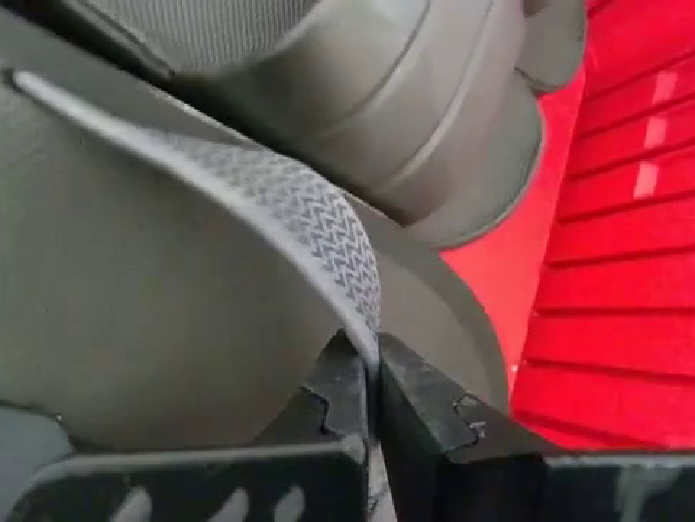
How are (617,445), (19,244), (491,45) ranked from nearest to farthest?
(19,244) < (491,45) < (617,445)

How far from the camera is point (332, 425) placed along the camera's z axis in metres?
0.06

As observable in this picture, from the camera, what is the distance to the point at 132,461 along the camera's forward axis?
0.03m

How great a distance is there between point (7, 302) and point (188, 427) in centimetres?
5.0

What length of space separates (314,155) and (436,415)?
0.08 metres

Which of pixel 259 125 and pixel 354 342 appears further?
pixel 259 125

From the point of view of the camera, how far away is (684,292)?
22.8 centimetres

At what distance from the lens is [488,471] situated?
4.8 centimetres

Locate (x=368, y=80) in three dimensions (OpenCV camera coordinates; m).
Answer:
(0.005, -0.044, 0.116)

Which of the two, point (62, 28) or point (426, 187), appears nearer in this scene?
point (62, 28)

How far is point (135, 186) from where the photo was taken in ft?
0.33

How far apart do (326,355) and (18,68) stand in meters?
0.08

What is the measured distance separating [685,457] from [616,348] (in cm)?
23.9

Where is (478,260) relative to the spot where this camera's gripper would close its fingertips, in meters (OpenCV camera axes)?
(0.073, -0.021, 0.175)

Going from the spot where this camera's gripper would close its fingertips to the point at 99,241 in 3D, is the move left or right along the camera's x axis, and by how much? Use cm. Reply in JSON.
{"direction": "left", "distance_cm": 5.8}

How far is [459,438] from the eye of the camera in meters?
0.06

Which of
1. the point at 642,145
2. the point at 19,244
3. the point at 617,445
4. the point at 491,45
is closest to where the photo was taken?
the point at 19,244

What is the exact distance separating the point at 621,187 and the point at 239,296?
0.26 meters

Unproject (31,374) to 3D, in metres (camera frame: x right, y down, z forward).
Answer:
(-0.067, 0.024, 0.095)

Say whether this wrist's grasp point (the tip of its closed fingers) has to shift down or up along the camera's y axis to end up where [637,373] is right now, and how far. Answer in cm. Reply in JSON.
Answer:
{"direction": "down", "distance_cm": 3.4}

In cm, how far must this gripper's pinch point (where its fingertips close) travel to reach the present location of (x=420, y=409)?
4.1

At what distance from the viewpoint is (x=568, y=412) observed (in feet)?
0.83

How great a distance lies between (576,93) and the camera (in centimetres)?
33.6

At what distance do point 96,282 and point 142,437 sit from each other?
0.128ft

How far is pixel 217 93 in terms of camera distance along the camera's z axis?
0.11 meters

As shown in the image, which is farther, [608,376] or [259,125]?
[608,376]

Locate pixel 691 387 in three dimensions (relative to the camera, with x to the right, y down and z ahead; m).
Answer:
(0.149, 0.055, 0.208)
